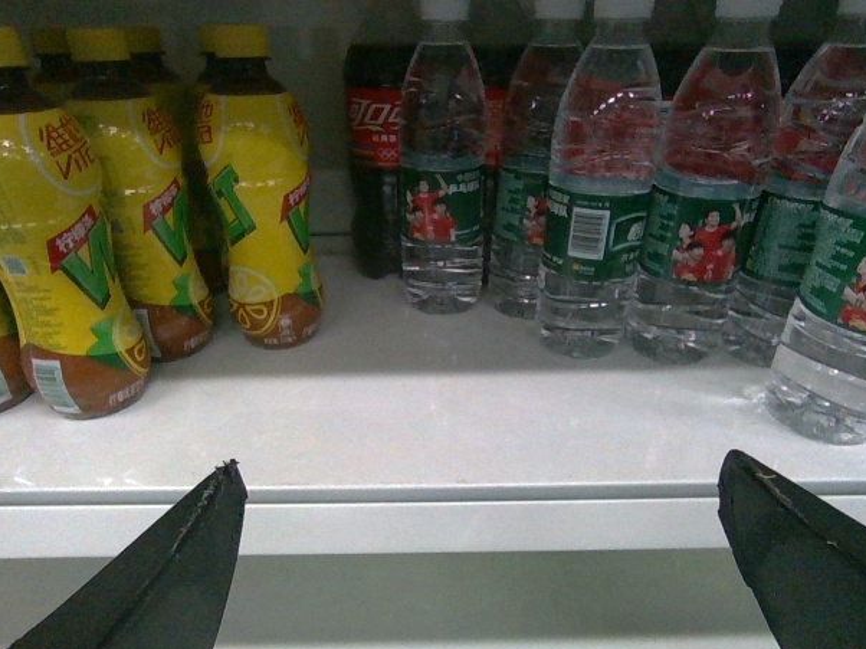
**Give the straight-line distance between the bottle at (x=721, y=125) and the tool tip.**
31.8 cm

